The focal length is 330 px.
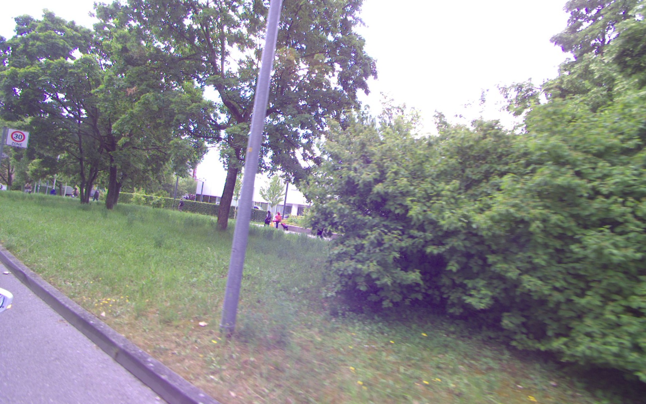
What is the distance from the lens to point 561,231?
4.11m

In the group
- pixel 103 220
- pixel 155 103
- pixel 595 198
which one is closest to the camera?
pixel 595 198

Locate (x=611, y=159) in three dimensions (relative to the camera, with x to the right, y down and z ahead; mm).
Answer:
(3643, -625, 4214)

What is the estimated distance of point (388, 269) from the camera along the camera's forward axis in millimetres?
4761

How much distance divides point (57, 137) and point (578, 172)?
1006 inches

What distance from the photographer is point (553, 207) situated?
151 inches

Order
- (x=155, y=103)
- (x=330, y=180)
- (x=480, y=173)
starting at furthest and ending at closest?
1. (x=155, y=103)
2. (x=330, y=180)
3. (x=480, y=173)

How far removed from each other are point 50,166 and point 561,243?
24.6m

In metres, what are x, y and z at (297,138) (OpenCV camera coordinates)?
(-1.34, -3.52, 16.73)

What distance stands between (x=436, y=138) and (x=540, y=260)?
6.85 feet

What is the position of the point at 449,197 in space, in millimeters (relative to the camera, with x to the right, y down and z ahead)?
(1657, -168, 4403)

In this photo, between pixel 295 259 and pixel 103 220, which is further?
pixel 103 220

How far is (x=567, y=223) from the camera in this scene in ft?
12.3

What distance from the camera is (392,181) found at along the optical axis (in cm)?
553

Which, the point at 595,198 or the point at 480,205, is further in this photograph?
the point at 480,205

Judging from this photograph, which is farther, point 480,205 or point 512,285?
point 480,205

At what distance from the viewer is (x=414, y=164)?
5.49m

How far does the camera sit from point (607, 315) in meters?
3.26

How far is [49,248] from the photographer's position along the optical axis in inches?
253

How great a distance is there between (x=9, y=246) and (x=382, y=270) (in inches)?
266

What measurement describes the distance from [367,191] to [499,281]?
2.26 metres

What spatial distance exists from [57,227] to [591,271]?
37.2ft

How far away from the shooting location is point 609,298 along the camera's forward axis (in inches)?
135
